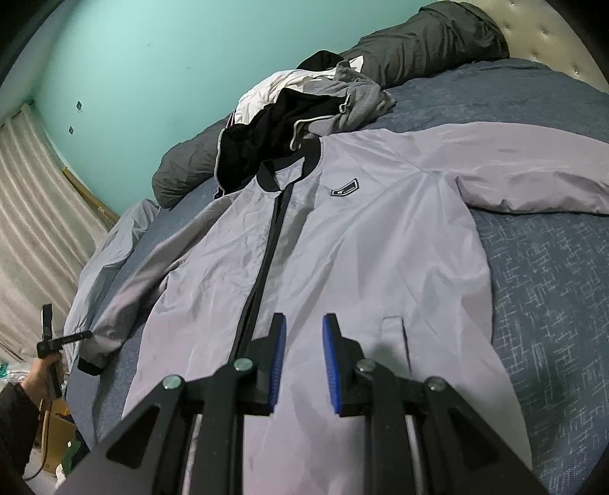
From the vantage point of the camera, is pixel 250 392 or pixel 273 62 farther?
pixel 273 62

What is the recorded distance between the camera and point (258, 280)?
0.280 metres

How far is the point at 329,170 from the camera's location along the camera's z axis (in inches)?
14.90

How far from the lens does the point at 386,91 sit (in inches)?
18.76

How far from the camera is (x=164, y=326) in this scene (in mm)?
315

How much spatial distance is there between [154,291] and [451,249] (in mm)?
489

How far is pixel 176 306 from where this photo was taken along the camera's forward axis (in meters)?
0.328

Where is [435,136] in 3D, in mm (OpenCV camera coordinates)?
(191, -179, 264)

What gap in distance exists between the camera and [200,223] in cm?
46.1

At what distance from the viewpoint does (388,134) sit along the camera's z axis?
32.3 cm

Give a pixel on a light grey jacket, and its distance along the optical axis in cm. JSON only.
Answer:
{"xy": [342, 247], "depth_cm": 23.5}

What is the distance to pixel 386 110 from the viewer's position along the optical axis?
463mm

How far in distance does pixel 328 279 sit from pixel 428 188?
0.463 feet

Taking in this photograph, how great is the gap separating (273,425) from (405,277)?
0.493 ft

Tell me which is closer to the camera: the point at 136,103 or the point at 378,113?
the point at 378,113

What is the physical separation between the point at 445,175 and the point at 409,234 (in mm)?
82

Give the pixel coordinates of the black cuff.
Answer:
(90,365)

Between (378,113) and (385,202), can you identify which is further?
(378,113)

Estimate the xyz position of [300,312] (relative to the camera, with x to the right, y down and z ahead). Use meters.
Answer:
(-0.002, 0.047, 0.212)
